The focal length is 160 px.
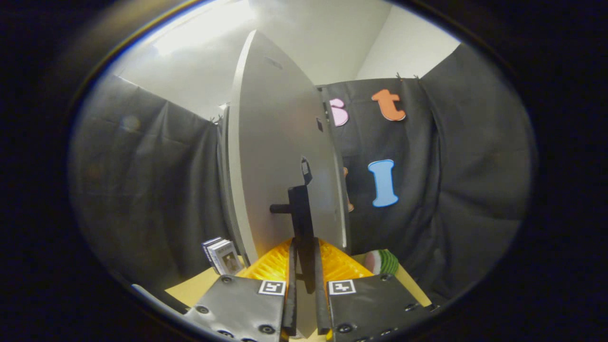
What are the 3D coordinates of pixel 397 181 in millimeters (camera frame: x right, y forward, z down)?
(528, 821, 31)

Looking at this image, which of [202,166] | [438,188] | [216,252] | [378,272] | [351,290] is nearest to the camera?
[351,290]

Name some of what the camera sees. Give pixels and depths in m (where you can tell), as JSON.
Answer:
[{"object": "ribbed yellow-orange mat", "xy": [270, 266], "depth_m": 0.090}, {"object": "shoe cabinet door", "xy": [280, 156]}, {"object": "tan tabletop", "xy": [190, 289]}, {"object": "dark handle", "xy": [300, 213]}]

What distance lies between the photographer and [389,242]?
33.84 inches

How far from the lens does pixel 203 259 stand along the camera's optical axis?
71.5 centimetres

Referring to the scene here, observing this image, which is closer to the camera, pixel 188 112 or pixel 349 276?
pixel 349 276

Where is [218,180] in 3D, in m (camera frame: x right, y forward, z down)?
(-0.714, 1.097, 0.028)

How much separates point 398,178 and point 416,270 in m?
0.927

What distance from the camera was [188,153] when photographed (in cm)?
82.6

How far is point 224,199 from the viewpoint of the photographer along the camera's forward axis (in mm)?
1075

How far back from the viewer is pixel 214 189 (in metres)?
1.031

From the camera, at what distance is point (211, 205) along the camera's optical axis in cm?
96.4

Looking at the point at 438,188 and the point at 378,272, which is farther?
the point at 438,188

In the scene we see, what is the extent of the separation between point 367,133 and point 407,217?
25.90 inches

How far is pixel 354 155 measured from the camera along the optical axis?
89.7 centimetres

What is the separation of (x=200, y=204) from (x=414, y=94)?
1690 millimetres

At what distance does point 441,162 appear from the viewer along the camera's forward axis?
2.291ft

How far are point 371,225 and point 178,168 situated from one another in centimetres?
130.6
